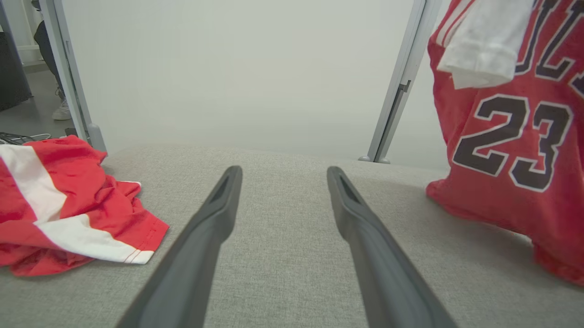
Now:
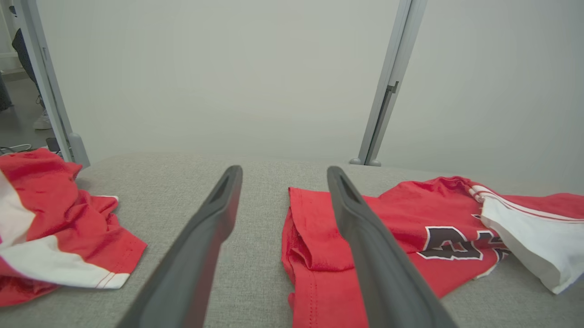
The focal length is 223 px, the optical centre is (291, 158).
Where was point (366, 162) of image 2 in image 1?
[375, 159]
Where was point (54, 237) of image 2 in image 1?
[86, 215]
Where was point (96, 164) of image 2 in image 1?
[118, 153]
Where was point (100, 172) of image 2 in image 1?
[122, 160]
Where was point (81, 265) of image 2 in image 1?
[111, 242]
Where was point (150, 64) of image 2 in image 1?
[167, 58]
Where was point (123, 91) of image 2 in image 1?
[141, 85]
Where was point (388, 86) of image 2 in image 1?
[400, 85]
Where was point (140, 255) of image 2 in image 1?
[163, 235]
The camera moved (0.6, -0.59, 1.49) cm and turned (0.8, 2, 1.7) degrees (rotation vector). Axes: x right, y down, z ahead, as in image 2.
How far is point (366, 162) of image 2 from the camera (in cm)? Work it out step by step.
Match in image 1: (375, 159)
Lens distortion: small
With the camera's turn undone = (375, 159) rotated by (-0.8, -2, -1.7) degrees = (366, 160)
Parallax in y = 160 - 162 = -2 px, too small to triangulate
Depth ≈ 78.6 cm
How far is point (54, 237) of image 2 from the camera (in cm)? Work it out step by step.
Match in image 1: (86, 215)
Lens distortion: too large to triangulate
Depth ≈ 19.3 cm
